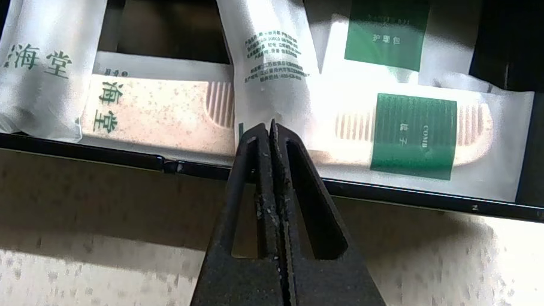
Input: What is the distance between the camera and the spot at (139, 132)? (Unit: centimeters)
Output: 14.3 centimeters.
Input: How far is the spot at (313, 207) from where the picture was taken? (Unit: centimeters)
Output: 10.3 centimeters.
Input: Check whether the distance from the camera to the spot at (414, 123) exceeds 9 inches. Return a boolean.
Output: False
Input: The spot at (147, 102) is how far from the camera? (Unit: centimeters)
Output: 14.5 centimeters.
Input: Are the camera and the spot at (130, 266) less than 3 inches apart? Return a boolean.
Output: False
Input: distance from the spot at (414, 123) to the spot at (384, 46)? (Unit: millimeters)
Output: 32 millimeters.
